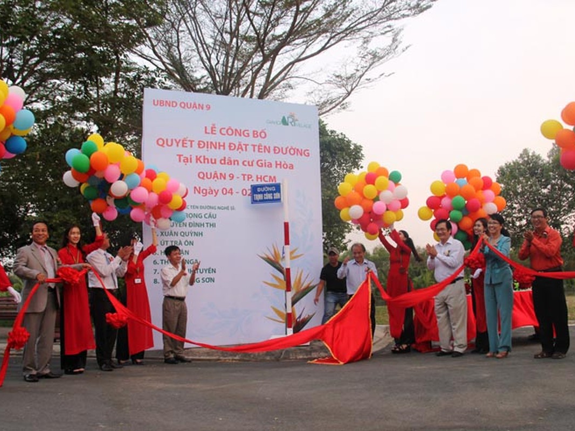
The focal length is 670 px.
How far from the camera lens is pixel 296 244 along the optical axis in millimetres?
10593

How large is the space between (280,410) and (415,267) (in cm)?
1837

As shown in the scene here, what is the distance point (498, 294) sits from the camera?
26.6 feet

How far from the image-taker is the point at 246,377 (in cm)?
709

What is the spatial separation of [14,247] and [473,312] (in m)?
10.7

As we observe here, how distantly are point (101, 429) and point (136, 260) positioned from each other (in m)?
4.45

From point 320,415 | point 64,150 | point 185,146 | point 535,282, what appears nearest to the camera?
point 320,415

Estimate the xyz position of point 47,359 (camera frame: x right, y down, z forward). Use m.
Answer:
(-2.56, 1.53, 7.14)

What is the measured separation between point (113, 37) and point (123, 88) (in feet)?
3.68

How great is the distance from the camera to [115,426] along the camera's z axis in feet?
15.2

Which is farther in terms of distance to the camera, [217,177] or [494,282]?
[217,177]

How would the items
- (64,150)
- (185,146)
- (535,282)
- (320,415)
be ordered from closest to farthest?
(320,415), (535,282), (185,146), (64,150)

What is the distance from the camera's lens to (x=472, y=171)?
994 centimetres

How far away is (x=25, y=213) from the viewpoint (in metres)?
14.9

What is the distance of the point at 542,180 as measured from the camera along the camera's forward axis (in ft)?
90.4

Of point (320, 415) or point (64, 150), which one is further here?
point (64, 150)

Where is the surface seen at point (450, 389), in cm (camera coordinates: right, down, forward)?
(141, 150, 574)

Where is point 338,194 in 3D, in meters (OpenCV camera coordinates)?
(1.57, -0.64, 20.64)

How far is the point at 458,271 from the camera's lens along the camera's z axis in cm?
847

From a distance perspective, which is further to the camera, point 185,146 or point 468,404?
point 185,146

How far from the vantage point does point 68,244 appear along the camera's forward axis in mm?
7761

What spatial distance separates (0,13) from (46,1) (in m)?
1.07

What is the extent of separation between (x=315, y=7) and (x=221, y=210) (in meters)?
10.7
